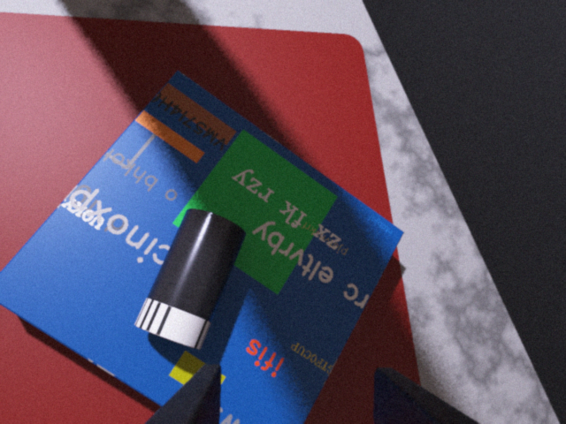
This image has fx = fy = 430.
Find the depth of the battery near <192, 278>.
Approximately 19.9 cm.
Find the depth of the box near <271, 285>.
Approximately 24.2 cm.
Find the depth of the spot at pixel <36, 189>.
Approximately 25.4 cm.
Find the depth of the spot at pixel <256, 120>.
Approximately 30.1 cm.
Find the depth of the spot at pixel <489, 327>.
Approximately 31.2 cm.
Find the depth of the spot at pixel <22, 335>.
Approximately 23.5 cm.
